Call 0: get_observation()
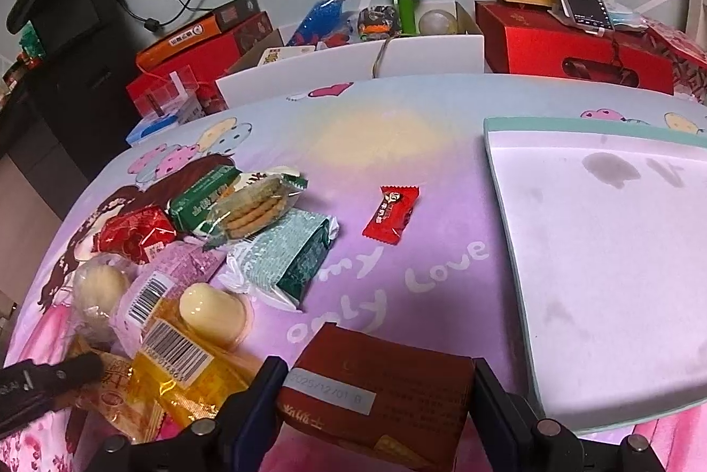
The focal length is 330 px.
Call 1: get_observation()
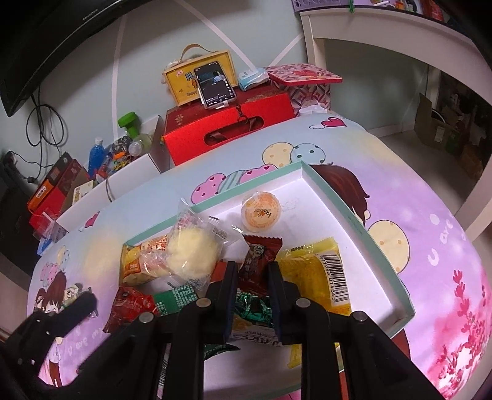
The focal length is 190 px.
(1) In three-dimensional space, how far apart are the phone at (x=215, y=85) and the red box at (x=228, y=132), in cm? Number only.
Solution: 13.7
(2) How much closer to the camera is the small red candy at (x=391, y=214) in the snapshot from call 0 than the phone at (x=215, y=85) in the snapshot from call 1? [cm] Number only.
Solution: 17.5
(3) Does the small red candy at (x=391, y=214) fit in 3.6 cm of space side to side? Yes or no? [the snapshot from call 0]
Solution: yes
